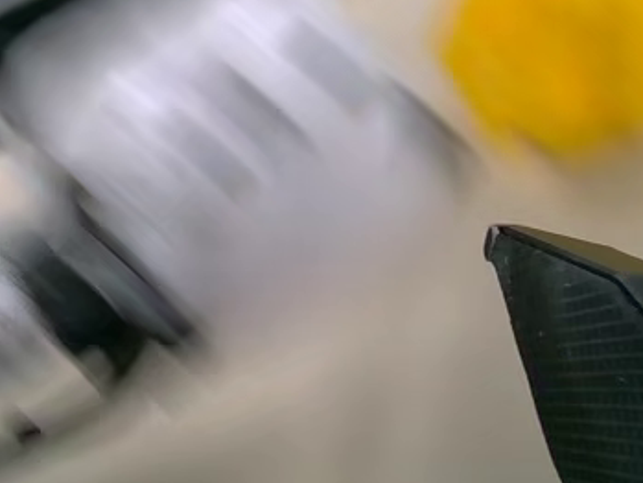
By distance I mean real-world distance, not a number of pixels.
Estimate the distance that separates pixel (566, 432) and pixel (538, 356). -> 1.0 centimetres
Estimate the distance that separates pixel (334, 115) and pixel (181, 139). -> 2.4 centimetres
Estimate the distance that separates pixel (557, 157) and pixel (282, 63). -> 27.0 centimetres
